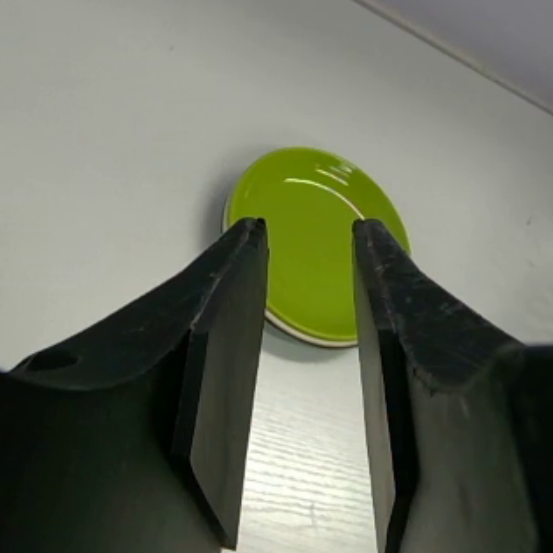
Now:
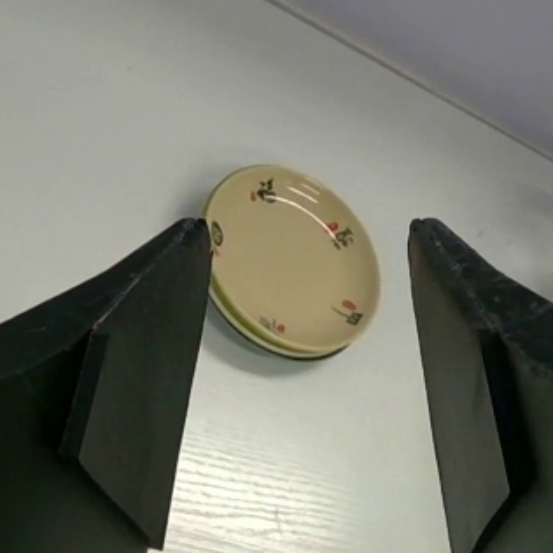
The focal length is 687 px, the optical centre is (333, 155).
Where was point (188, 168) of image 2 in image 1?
[227, 151]
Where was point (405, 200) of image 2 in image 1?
[447, 185]
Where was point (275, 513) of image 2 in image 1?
[310, 509]
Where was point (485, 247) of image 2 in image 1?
[533, 237]
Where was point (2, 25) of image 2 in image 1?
[43, 3]
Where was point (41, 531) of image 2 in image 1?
on the gripper
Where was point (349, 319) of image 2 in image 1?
hidden
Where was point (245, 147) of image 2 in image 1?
[287, 130]
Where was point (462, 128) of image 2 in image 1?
[513, 111]
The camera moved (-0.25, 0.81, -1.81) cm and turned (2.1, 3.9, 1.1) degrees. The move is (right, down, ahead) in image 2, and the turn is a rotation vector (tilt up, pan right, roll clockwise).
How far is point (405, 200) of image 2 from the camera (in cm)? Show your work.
Same point in image 1: (447, 185)
Lens distortion: small
Corrected for the turn = (447, 185) rotated by (-2.1, -3.9, -1.1) degrees = (400, 208)
Disparity in y = 208 - 200 = 8 px, too small to triangulate
Depth by eye: about 67.2 cm
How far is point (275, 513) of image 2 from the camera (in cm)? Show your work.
Same point in image 1: (310, 509)
Lens distortion: small
Corrected for the turn = (310, 509) rotated by (-2.1, -3.9, -1.1) degrees = (269, 544)
Disparity in y = 544 - 513 = 31 px
Pixels from centre = 544 - 155 = 389 px
Depth = (focal length * move down - pixels from centre * move ahead) / disparity = (687 * 0.81 - 389 * (-1.81)) / 31 = (556.47 - (-704.09)) / 31 = 1260.56 / 31 = 40.7 cm
